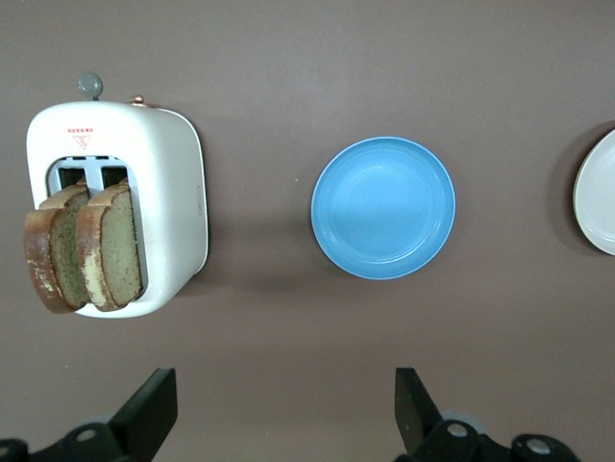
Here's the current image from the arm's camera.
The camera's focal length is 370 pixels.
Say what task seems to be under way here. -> The robot seems to be getting ready to move bread between a toaster and a plate.
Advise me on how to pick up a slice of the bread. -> Grip it gently by its sides.
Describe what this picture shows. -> Two dark gripper fingers are at the bottom of a view of a white toaster holding two slices of bread, a blue plate and part of a white plate on a brownish-grey surface.
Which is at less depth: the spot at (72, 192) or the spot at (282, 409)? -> The spot at (72, 192) sits closer.
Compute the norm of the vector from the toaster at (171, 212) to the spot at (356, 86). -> They're about 28.9 cm apart.
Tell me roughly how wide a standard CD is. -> A standard CD is about 12 centimetres across.
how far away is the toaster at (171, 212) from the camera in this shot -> Roughly 38.9 cm.
